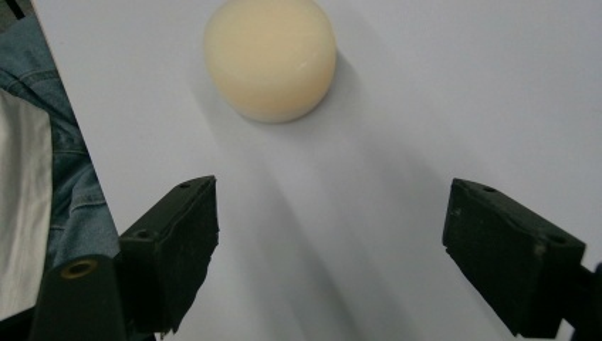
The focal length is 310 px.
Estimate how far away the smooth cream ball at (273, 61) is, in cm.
14.9
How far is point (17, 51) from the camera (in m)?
0.327
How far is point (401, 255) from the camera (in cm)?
14.8
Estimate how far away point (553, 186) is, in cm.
15.8
